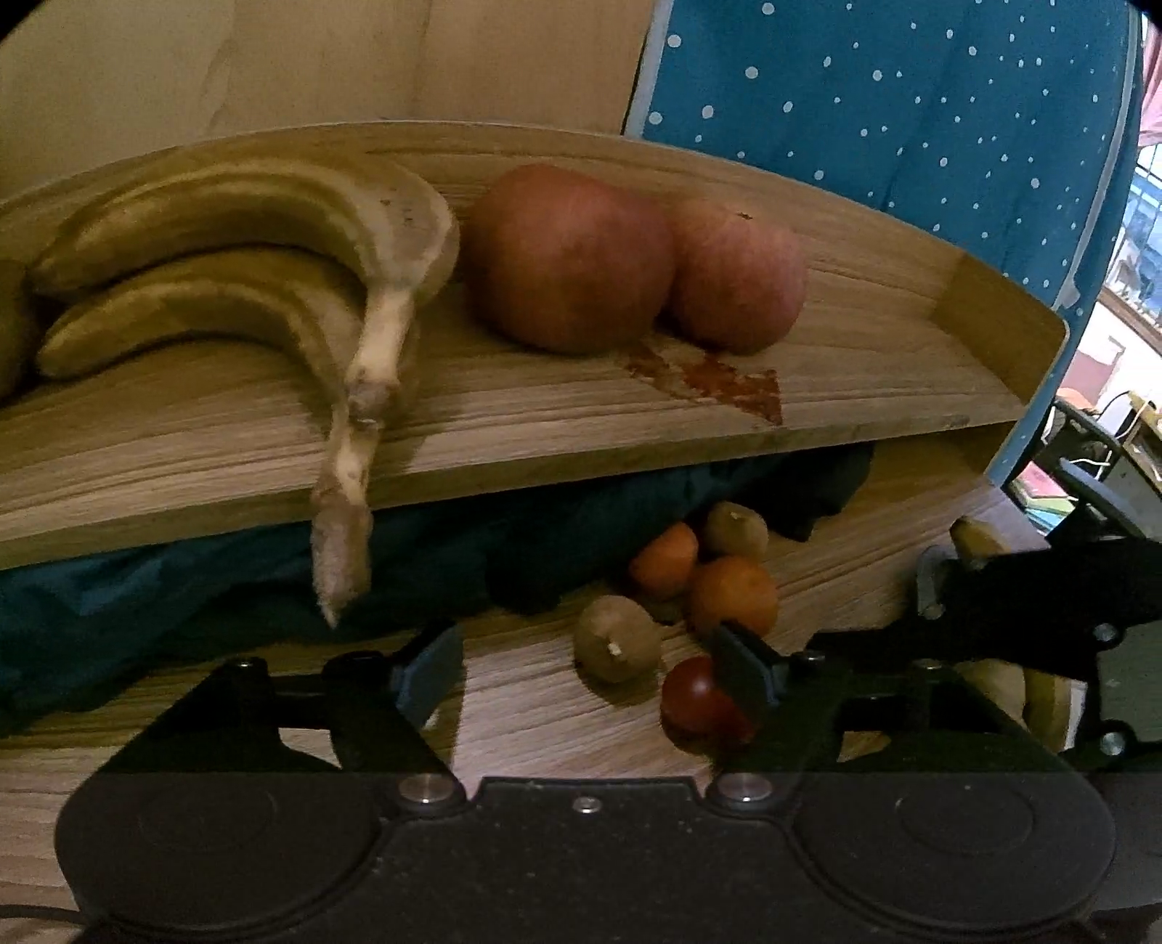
I'm about to grab the kiwi. How wide is it?
(a) 0.027m
(b) 0.007m
(c) 0.053m
(d) 0.014m
a
